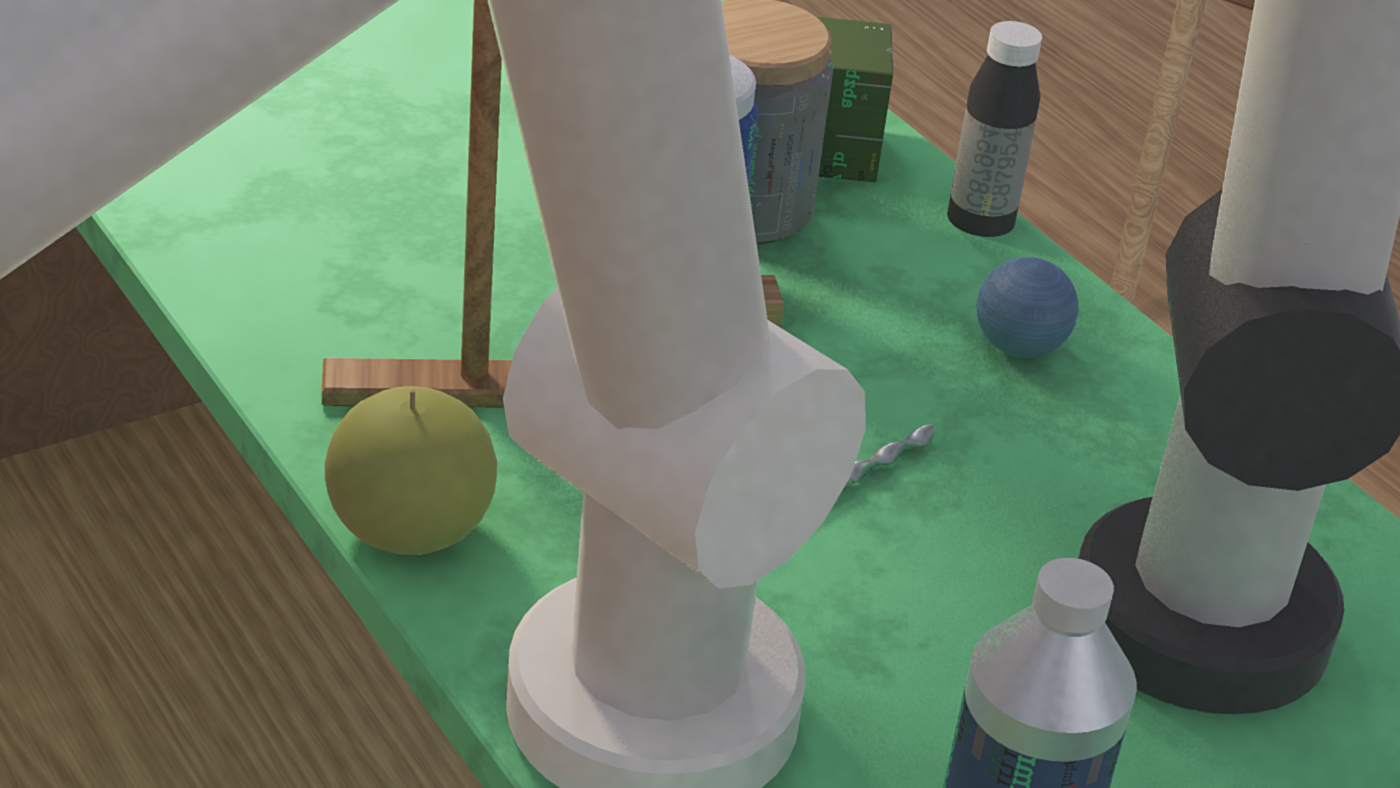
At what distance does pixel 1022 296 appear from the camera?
1302mm

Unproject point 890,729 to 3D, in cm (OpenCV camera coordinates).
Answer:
(8.8, 15.5, 109.5)

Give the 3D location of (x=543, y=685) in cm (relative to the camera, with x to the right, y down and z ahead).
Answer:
(-6.9, 12.9, 104.8)

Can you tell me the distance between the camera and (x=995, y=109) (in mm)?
1384

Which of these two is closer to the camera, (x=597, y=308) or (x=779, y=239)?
(x=597, y=308)

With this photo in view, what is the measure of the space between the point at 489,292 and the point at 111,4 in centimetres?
60.7

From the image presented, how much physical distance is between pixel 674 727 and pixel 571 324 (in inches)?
8.46

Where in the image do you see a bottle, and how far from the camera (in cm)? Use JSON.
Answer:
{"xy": [997, 133], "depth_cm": 139.3}

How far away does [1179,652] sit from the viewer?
3.623ft

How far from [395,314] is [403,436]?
215 mm

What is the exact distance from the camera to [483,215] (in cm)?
119.3

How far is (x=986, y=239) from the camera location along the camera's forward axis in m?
1.434

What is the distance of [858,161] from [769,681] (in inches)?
19.32

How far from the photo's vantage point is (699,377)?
0.911m

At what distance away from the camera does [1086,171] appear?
2.910 metres

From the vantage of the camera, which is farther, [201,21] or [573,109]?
[573,109]

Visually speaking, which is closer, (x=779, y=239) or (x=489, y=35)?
(x=489, y=35)

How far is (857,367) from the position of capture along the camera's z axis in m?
1.318
